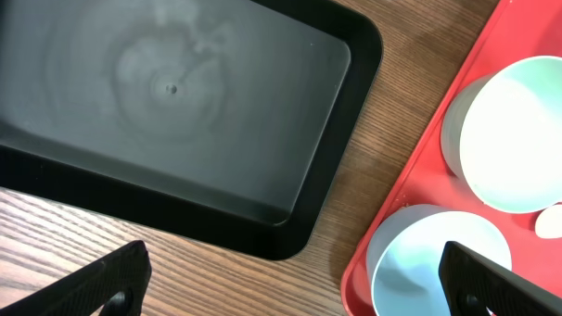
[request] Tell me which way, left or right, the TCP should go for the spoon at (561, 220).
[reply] Going by the photo, right.
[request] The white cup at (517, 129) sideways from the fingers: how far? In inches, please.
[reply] Roughly 7.8 inches right.
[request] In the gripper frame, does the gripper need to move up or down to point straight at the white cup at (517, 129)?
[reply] Move down.
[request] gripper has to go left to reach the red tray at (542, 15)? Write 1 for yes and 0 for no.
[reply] 0
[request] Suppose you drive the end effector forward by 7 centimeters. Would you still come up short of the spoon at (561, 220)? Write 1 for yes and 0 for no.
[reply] 1
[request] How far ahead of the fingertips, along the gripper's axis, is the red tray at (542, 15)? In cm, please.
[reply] 20.9 centimeters forward.
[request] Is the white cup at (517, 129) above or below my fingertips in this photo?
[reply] The white cup at (517, 129) appears above the fingertips in the photo.
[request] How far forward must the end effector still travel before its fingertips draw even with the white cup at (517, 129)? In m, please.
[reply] 0.177 meters in the pointing direction.
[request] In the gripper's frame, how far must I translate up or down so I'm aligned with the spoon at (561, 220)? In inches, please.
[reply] It's 4.6 inches down in the gripper's frame.
